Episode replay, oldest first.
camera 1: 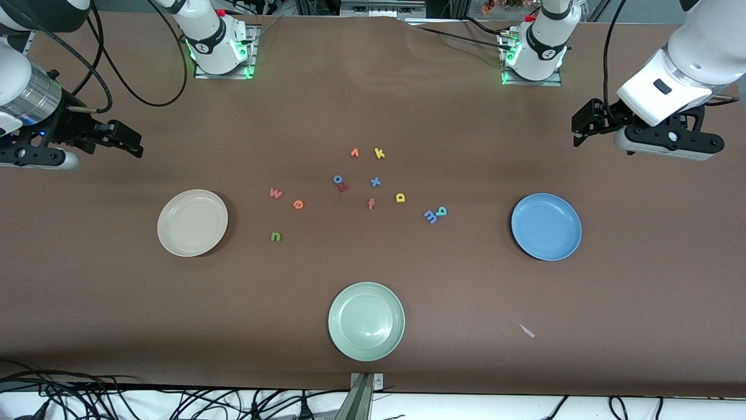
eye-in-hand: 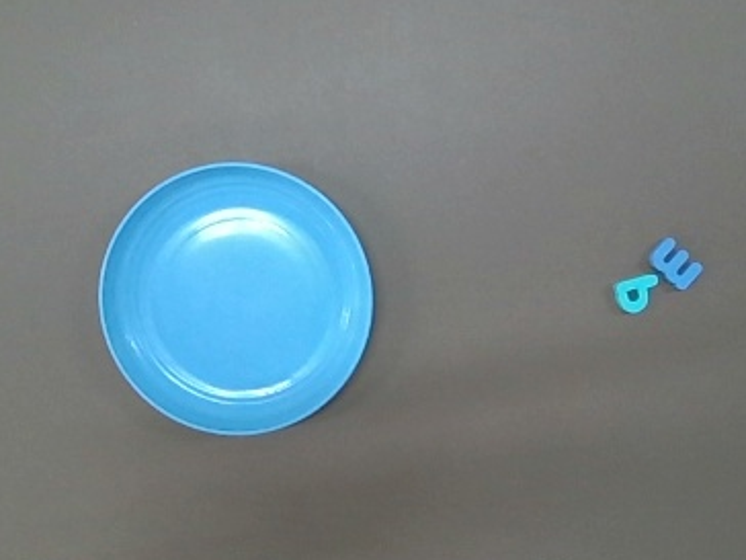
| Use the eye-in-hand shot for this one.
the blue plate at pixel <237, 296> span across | 7.8 in |
